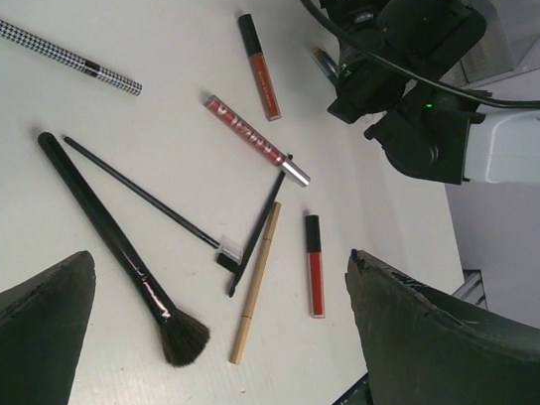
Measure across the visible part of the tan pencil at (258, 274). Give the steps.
Actual size ~ 15.1 cm
Edges: (234, 363), (278, 203)
Apparent size = sqrt((278 - 234)**2 + (363 - 203)**2) = 166 px
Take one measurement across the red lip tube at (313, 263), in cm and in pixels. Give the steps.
Actual size ~ 10.3 cm
Edges: (311, 215), (317, 317)
Apparent size = sqrt((317 - 311)**2 + (317 - 215)**2) = 102 px
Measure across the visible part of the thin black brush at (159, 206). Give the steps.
Actual size ~ 16.1 cm
Edges: (82, 145), (238, 268)
Apparent size = sqrt((238 - 82)**2 + (268 - 145)**2) = 199 px
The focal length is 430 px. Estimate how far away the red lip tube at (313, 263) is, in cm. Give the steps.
Depth = focal length * actual size / apparent size = 430 * 10.3 / 102 = 43.4 cm
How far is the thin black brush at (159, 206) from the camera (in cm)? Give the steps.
Depth = focal length * actual size / apparent size = 430 * 16.1 / 199 = 34.8 cm
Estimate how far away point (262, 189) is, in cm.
40.5
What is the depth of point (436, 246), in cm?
64.9
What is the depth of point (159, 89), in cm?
34.0
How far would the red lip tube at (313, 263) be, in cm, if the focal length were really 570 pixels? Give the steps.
Depth = focal length * actual size / apparent size = 570 * 10.3 / 102 = 57.6 cm
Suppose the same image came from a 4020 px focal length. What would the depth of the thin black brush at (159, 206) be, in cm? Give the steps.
Depth = focal length * actual size / apparent size = 4020 * 16.1 / 199 = 325.2 cm
